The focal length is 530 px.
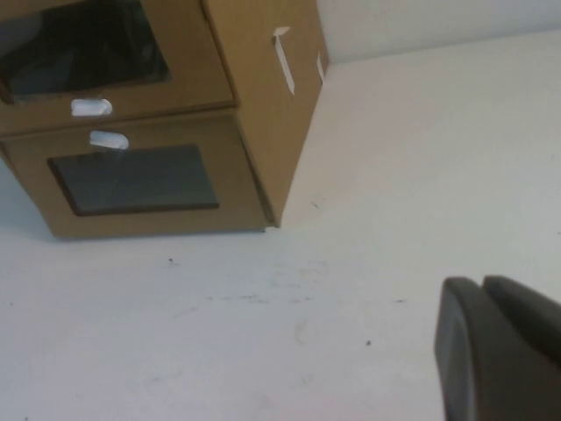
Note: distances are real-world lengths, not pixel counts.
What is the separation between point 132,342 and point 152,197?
0.161 metres

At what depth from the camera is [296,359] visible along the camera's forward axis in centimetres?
43.0

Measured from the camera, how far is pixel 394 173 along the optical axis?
0.577m

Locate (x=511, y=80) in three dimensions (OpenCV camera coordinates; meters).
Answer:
(0.292, -0.174, 0.652)

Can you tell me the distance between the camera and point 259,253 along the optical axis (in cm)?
53.8

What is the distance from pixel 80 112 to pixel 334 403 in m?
0.345

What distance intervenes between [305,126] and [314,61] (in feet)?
0.361

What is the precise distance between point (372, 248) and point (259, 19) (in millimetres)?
248

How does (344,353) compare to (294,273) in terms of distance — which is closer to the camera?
(344,353)

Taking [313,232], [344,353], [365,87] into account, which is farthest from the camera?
[365,87]

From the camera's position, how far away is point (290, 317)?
0.463 metres

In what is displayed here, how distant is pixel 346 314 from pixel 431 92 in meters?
0.363

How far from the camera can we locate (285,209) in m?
0.579

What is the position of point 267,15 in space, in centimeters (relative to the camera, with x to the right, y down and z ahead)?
(-0.5, -21.2, 54.4)

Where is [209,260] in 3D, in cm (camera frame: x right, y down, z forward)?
(-6.5, 4.0, 55.0)

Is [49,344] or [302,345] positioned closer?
[302,345]

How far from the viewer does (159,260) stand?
1.873 ft

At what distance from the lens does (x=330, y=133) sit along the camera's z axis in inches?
26.37

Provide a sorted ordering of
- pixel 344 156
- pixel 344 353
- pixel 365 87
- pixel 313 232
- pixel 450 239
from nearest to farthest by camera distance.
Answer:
pixel 344 353 → pixel 450 239 → pixel 313 232 → pixel 344 156 → pixel 365 87

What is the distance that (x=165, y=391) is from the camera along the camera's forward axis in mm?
441

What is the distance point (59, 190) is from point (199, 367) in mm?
281

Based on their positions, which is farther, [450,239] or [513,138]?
[513,138]

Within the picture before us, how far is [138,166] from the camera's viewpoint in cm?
54.8
